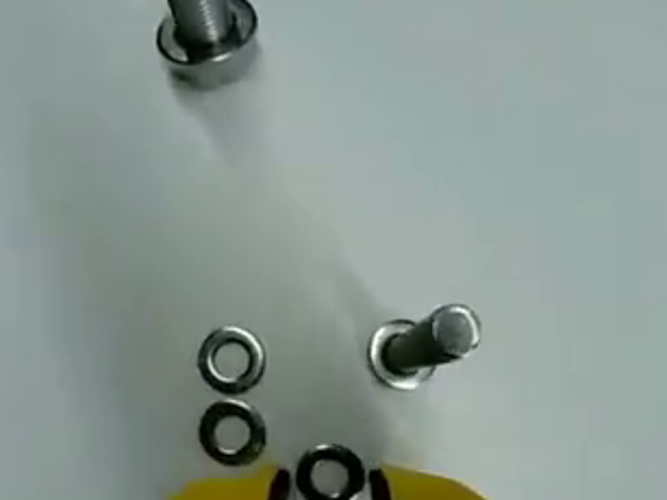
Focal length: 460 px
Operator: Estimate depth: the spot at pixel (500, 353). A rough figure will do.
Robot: 0.13 m
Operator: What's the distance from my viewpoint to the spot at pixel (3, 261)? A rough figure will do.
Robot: 0.14 m
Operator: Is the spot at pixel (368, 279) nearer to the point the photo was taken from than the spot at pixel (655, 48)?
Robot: yep
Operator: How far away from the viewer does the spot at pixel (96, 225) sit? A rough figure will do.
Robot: 0.14 m
